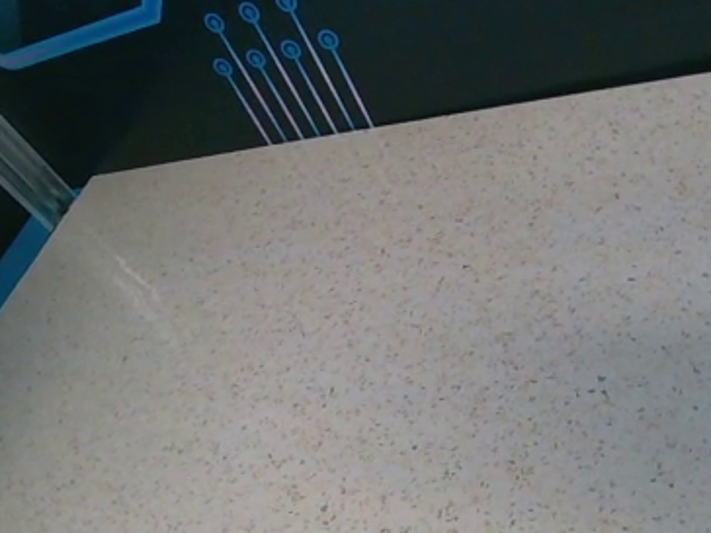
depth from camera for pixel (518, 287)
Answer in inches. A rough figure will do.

19 inches

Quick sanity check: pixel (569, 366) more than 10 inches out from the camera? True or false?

true

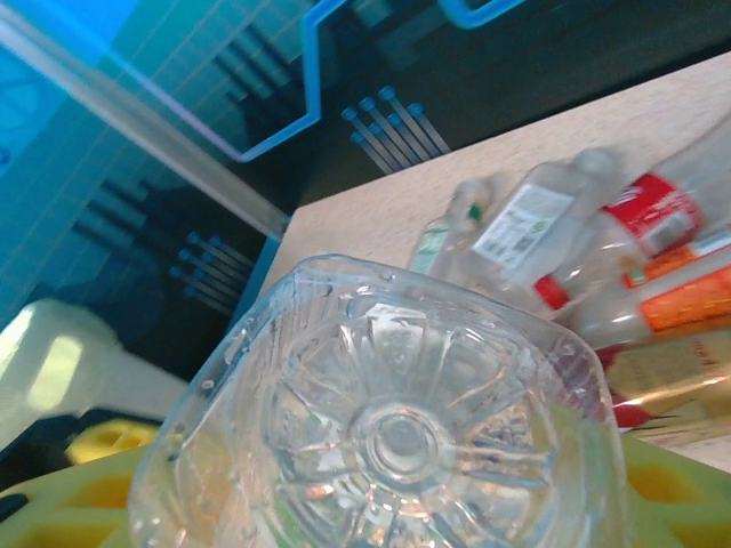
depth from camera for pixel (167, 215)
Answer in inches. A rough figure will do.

31 inches

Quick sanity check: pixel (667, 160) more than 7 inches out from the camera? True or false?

true

